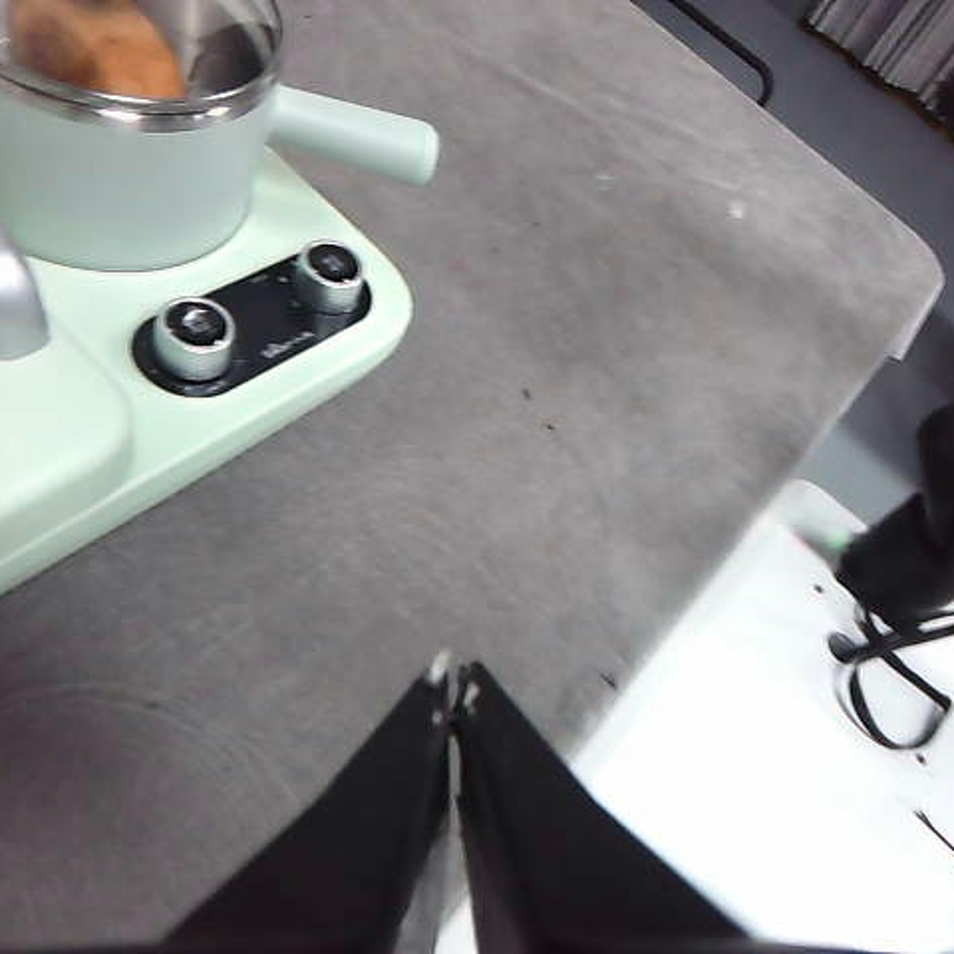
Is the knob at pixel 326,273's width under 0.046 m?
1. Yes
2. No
1.

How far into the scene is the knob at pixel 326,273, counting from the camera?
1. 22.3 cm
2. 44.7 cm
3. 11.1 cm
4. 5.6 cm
2.

